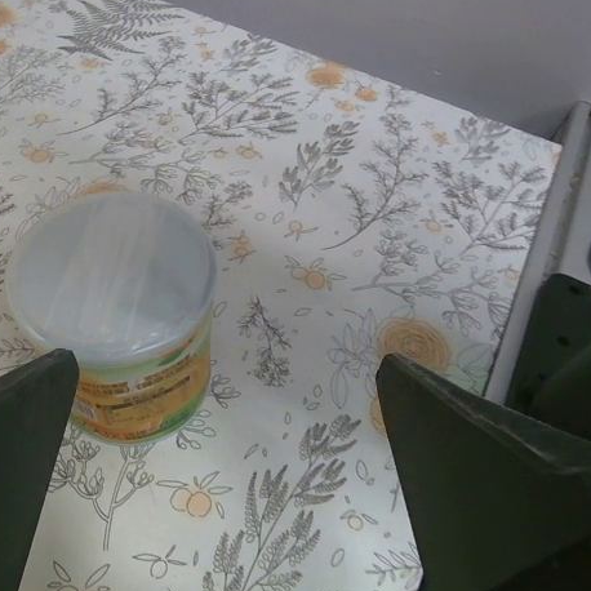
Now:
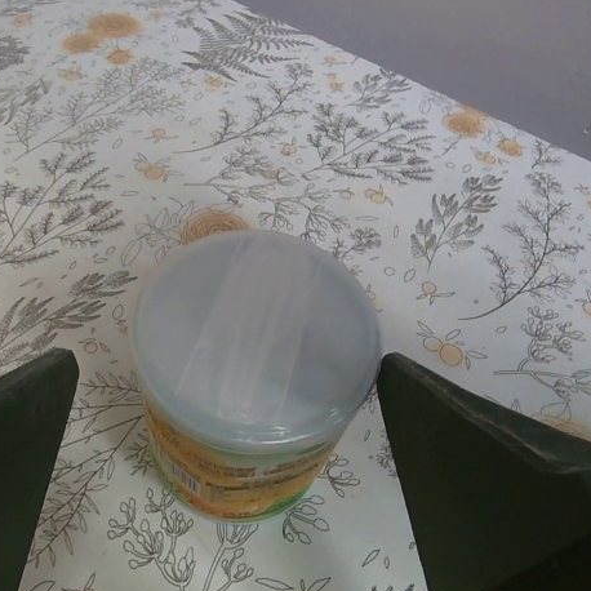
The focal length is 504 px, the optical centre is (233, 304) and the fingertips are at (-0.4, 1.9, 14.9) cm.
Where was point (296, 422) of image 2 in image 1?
[145, 335]
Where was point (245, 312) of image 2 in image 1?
[100, 257]
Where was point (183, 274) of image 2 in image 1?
[45, 234]
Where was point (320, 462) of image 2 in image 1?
[192, 376]
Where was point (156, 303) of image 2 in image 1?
[26, 263]
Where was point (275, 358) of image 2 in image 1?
[127, 289]
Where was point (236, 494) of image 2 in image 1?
[124, 412]
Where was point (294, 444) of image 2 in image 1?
[149, 353]
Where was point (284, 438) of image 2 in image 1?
[139, 348]
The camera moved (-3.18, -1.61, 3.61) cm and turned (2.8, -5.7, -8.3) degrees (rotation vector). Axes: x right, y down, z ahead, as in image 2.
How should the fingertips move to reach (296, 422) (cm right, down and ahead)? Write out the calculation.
Same point in image 1: (145, 335)
Lens distortion: small
With the camera's turn undone = (145, 335) rotated by (-2.8, 5.7, 8.3) degrees = (190, 350)
Shift in x = 190 - 296 = -106 px
Pixels from centre = 190 - 233 = -43 px
Depth = (focal length · move right - pixels from centre · move ahead) / shift = (504 · (-3.18) - (-43) · 3.61) / (-106) = (-1602.72 - (-155.23)) / (-106) = -1447.49 / (-106) = 13.7 cm
Right of the camera = (x - centre x) · depth / focal length = (296 - 233) · 13.7 / 504 = 1.7 cm
Down from the camera = (y - centre y) · depth / focal length = (422 - 304) · 13.7 / 504 = 3.2 cm
From the fingertips = (right, down, depth) - fingertips = (1.7, 3.2, 13.7) - (-0.4, 1.9, 14.9) = (2.1, 1.3, -1.2) cm
Is that point where the fingertips would close? maybe
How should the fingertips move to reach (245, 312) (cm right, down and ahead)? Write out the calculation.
Same point in image 1: (100, 257)
Lens distortion: small
With the camera's turn undone = (100, 257) rotated by (-2.8, 5.7, 8.3) degrees = (159, 268)
Shift in x = 159 - 245 = -86 px
Pixels from centre = 159 - 233 = -74 px
Depth = (focal length · move right - pixels from centre · move ahead) / shift = (504 · (-3.18) - (-74) · 3.61) / (-86) = (-1602.72 - (-267.14)) / (-86) = -1335.58 / (-86) = 15.5 cm
Right of the camera = (x - centre x) · depth / focal length = (245 - 233) · 15.5 / 504 = 0.4 cm
Down from the camera = (y - centre y) · depth / focal length = (312 - 304) · 15.5 / 504 = 0.2 cm
From the fingertips = (right, down, depth) - fingertips = (0.4, 0.2, 15.5) - (-0.4, 1.9, 14.9) = (0.8, -1.7, 0.6) cm
Is that point where the fingertips would close? no
